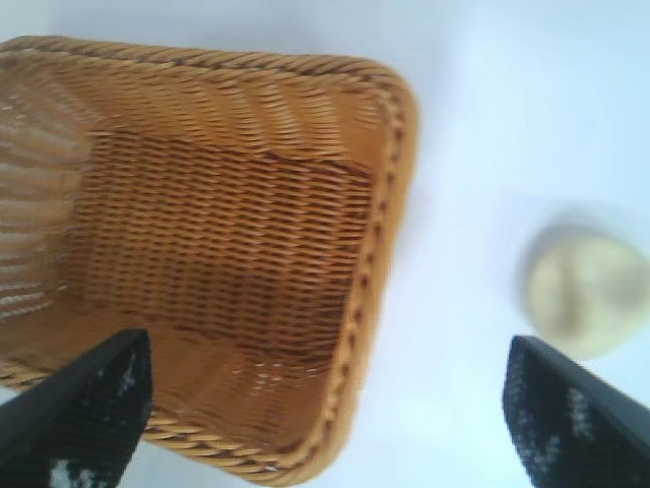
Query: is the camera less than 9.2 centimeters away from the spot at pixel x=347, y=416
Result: Nope.
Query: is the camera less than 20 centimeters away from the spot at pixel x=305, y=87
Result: Nope.
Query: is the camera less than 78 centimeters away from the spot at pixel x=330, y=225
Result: Yep.
